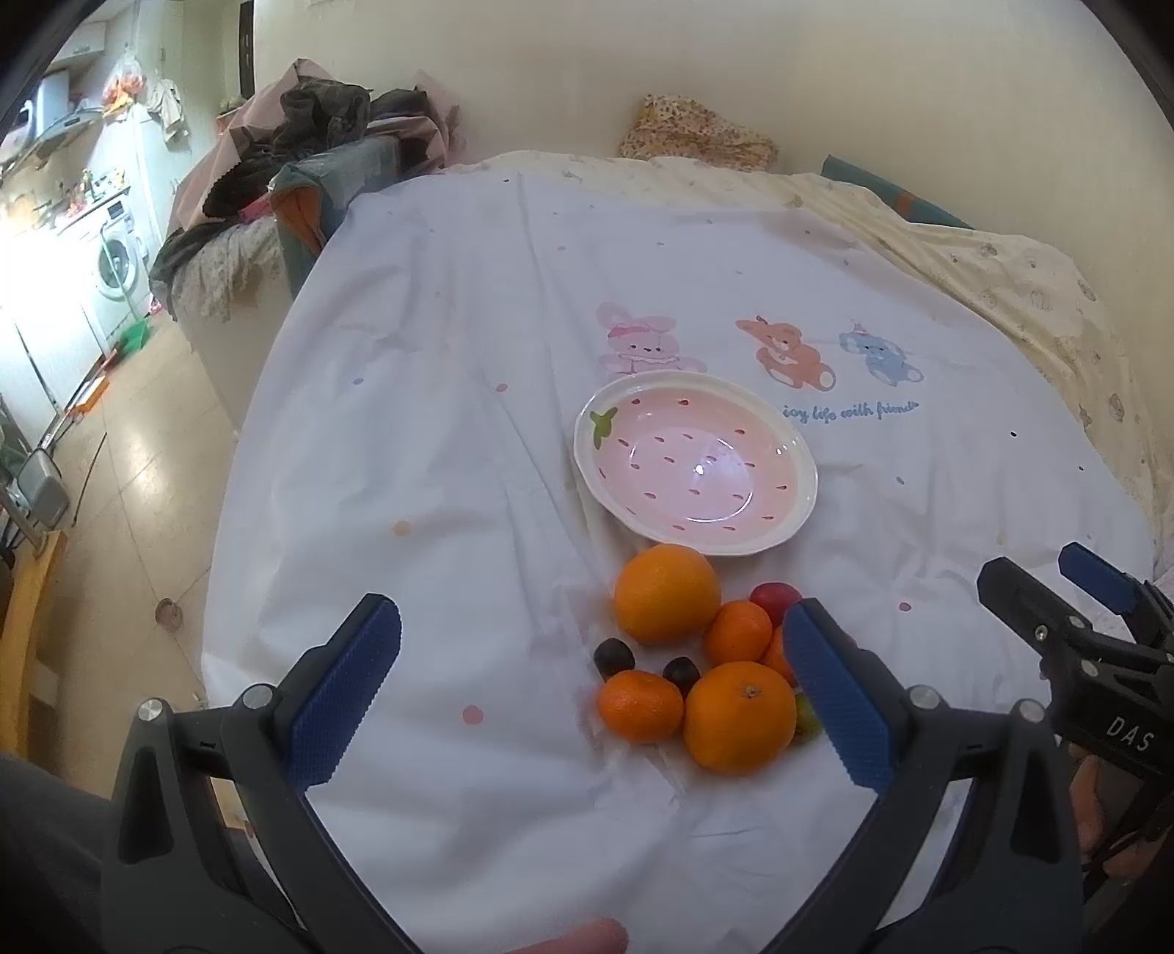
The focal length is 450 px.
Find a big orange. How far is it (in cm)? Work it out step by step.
Pixel: (666, 597)
Opposite edges: (615, 618), (713, 570)
Span in the image = sqrt((713 - 615)^2 + (618 - 570)^2) = 109 px
Actual span ≈ 6.3 cm
Distance from the camera = focal length * actual span / span in the image = 450 * 6.3 / 109 = 26.0 cm
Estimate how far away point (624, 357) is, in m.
0.450
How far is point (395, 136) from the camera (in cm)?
67.2
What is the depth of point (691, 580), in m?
0.245
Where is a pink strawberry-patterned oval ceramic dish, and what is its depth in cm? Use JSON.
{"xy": [687, 455], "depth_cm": 37.6}
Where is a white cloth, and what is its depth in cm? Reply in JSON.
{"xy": [389, 468], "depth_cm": 30.1}
